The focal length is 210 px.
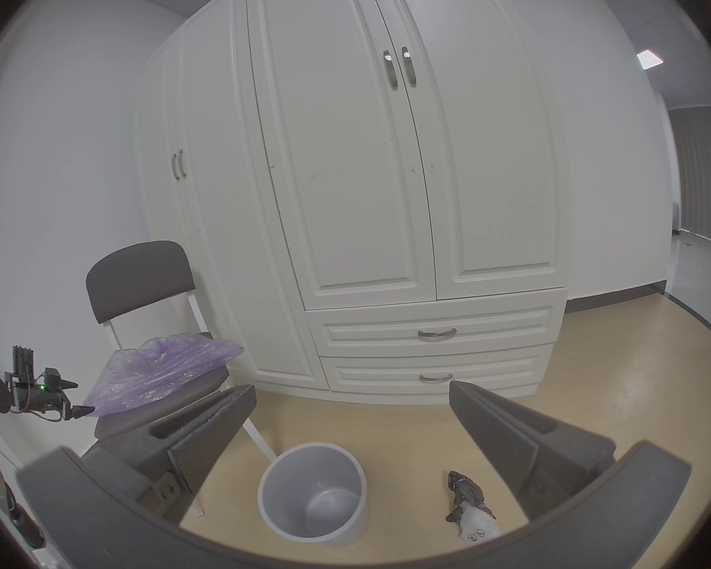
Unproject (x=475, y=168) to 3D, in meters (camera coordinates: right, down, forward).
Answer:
(0.280, -0.268, 0.414)

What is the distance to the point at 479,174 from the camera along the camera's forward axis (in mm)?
417

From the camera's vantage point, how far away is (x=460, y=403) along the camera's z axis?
0.08 meters

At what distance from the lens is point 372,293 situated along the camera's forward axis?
1.925ft

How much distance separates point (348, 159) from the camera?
47.1 cm

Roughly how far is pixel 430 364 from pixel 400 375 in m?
0.11

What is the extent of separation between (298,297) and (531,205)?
0.70 meters

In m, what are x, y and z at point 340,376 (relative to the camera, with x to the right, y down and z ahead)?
(-0.052, 0.338, 0.740)

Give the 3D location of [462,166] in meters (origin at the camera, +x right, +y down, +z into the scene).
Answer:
(0.251, -0.271, 0.420)

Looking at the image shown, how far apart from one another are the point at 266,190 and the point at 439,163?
18.21 inches

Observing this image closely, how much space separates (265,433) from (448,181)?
103.6cm

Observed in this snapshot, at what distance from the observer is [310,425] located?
718 millimetres

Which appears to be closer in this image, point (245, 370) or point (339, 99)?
point (339, 99)

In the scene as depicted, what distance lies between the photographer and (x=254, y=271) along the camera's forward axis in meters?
0.65

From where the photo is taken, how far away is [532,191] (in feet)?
1.30

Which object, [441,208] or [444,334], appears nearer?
[441,208]

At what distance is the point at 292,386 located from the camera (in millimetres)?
843

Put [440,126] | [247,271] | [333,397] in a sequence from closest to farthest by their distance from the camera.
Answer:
[440,126] < [247,271] < [333,397]

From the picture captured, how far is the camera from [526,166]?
37.9 cm

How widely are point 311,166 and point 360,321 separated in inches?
17.91

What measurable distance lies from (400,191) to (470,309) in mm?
357

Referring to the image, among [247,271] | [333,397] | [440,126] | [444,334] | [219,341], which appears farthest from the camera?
[333,397]

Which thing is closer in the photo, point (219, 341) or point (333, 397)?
point (219, 341)
